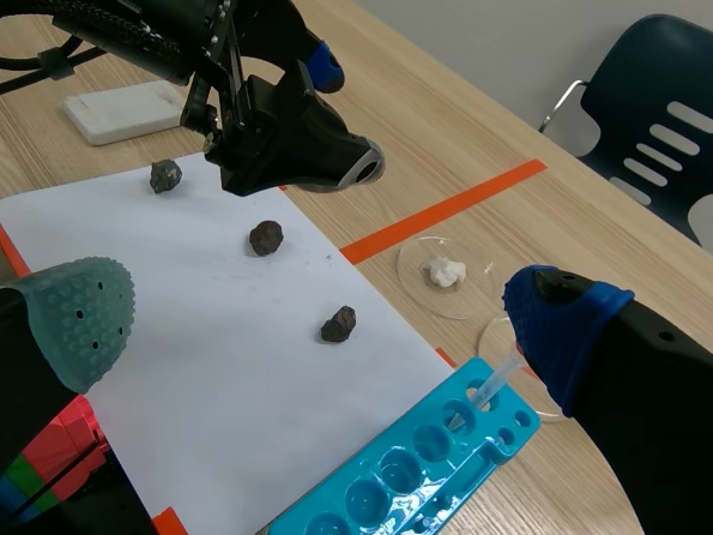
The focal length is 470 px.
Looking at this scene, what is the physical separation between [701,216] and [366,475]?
4.176ft

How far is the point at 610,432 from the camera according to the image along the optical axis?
8.4cm

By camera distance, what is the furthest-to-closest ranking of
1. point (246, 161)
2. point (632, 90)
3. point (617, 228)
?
1. point (632, 90)
2. point (617, 228)
3. point (246, 161)

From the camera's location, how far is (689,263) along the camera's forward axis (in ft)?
1.684

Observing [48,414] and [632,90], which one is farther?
[632,90]

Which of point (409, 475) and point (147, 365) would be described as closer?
point (409, 475)

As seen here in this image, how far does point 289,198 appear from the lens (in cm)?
42.7

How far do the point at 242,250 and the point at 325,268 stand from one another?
6.7cm

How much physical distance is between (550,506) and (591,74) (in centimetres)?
109.8

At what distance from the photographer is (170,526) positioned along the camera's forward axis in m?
0.243

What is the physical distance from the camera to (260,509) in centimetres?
25.8

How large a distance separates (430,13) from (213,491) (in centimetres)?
125.4

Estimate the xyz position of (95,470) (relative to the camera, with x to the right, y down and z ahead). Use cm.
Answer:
(-14.1, 11.0, 25.2)

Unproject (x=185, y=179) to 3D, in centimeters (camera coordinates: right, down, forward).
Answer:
(-15.0, -7.7, 41.1)

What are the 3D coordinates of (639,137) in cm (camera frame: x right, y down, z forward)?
(67.4, -31.0, 109.6)

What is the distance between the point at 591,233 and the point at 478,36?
866mm

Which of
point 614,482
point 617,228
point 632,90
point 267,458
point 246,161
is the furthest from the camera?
point 632,90

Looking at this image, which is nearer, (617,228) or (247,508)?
(247,508)

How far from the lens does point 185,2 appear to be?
203mm

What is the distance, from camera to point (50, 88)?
17.75 inches

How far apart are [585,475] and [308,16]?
2.234 feet

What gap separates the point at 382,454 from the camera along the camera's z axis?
225mm

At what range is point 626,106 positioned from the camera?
1.061 meters
